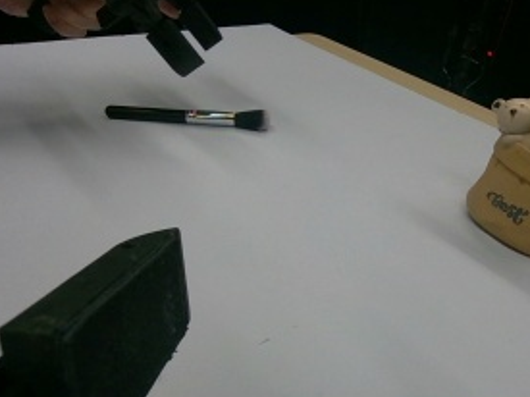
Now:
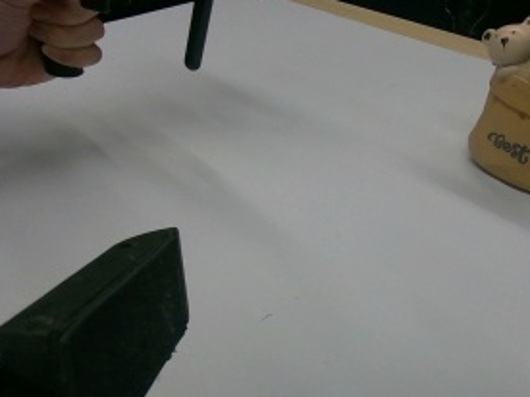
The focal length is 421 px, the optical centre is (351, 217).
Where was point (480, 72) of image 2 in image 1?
[482, 134]
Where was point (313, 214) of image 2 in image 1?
[315, 247]
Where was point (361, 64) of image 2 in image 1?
[369, 110]
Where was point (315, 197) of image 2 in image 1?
[318, 230]
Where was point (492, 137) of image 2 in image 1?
[491, 196]
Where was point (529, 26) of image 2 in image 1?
out of view
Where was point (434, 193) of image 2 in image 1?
[432, 241]
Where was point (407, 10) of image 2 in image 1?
[407, 64]
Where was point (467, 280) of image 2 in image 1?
[459, 328]
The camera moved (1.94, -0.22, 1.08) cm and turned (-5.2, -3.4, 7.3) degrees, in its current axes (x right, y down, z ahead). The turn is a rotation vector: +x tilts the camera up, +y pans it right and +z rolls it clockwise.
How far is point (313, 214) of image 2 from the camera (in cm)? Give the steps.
Match in image 1: (315, 247)
Lens distortion: small
Without the rotation = (315, 247) rotated by (5.2, 3.4, -7.3) degrees = (342, 212)
Disparity in x = 342 − 313 = 29 px
Pixels from centre = 342 − 351 = -9 px
Depth = (focal length × move right − pixels from centre × move ahead) ÷ disparity = (421 × 1.94 − (-9) × 1.08) ÷ 29 = (816.74 − (-9.72)) ÷ 29 = 826.46 ÷ 29 = 28.5 cm
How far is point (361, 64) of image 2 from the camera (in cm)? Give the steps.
Match in image 1: (369, 110)
Lens distortion: small
Without the rotation = (369, 110) rotated by (5.2, 3.4, -7.3) degrees = (378, 65)
Disparity in x = 378 − 361 = 17 px
Pixels from centre = 378 − 351 = 27 px
Depth = (focal length × move right − pixels from centre × move ahead) ÷ disparity = (421 × 1.94 − 27 × 1.08) ÷ 17 = (816.74 − 29.16) ÷ 17 = 787.58 ÷ 17 = 46.3 cm
